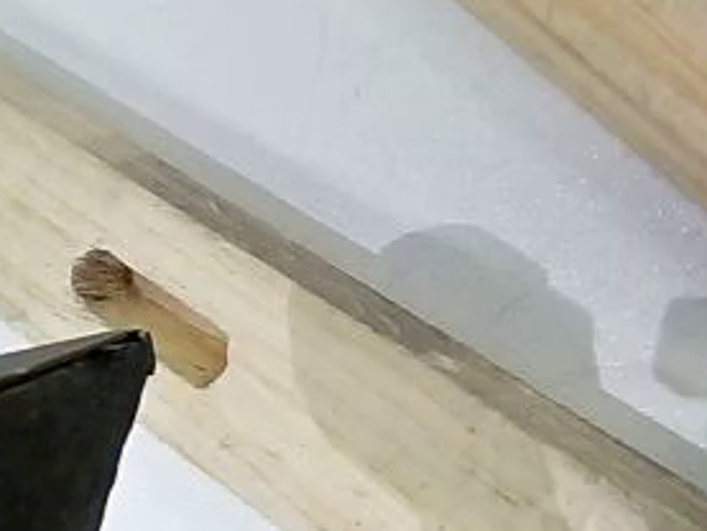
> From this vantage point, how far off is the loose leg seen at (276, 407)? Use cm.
That's 12.0 centimetres.
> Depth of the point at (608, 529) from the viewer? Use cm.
Depth: 9.8 centimetres.
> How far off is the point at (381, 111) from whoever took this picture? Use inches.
The camera is 5.4 inches from the point at (381, 111).
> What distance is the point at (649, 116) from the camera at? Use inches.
Roughly 3.9 inches from the viewpoint.
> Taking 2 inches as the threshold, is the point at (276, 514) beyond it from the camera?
yep
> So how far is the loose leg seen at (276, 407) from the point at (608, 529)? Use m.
My estimate is 0.053 metres.
